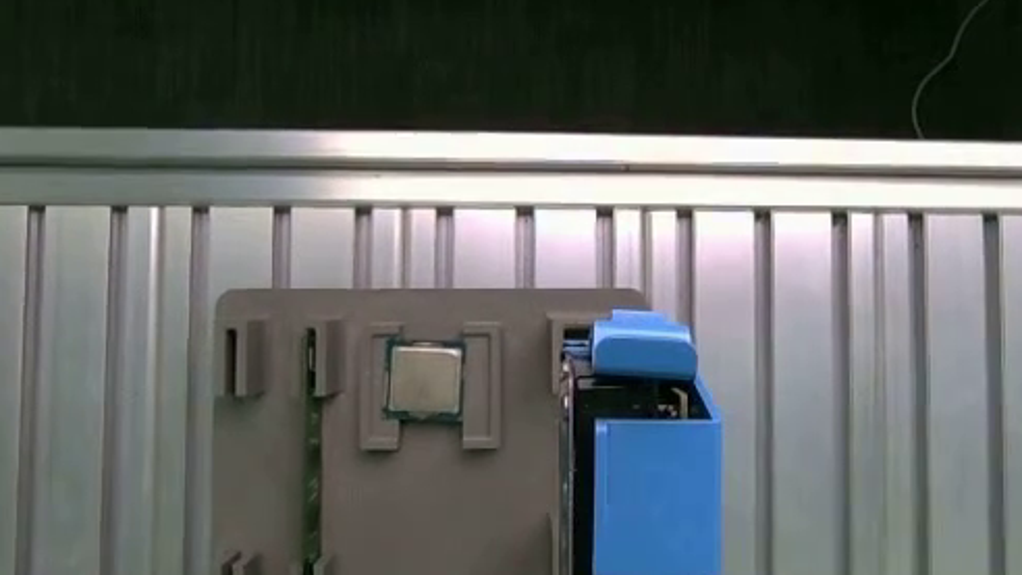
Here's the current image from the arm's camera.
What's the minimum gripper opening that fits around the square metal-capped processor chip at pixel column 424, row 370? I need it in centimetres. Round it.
3 centimetres

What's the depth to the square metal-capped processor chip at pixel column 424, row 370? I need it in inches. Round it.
15 inches

